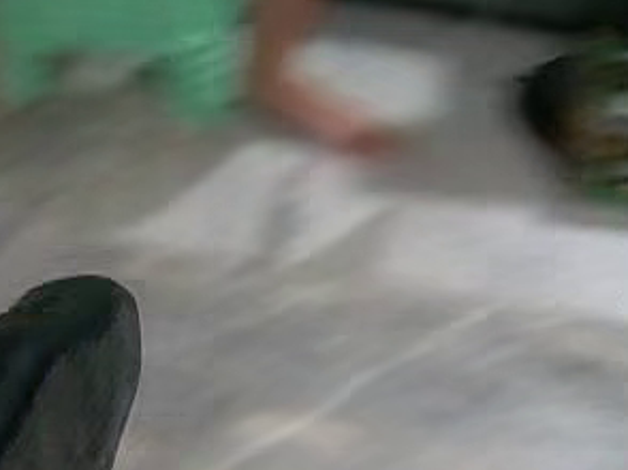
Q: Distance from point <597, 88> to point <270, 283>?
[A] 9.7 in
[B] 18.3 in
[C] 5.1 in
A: B
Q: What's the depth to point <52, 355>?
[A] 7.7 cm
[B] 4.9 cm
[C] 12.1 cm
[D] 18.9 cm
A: A
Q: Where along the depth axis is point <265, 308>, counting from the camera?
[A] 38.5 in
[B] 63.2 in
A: A
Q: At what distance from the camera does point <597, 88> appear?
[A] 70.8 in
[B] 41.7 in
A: B
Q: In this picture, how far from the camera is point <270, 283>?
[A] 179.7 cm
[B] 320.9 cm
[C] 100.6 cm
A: C
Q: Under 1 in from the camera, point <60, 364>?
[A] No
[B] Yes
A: A
